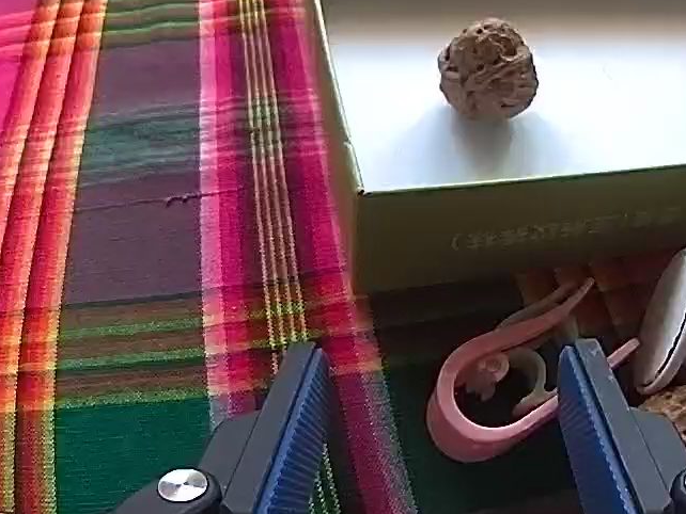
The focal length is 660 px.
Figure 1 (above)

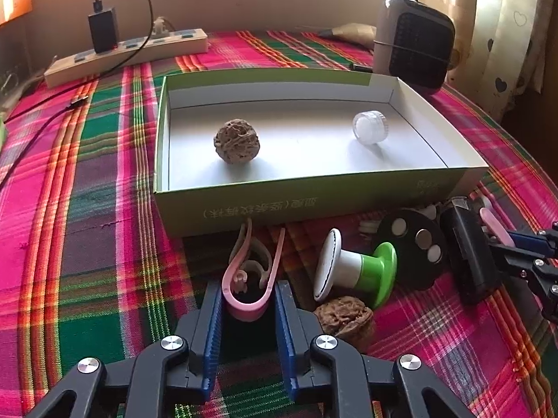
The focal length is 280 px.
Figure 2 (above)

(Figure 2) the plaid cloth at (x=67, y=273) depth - 5.2 in.
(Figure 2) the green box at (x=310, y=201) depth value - 5.6 in.
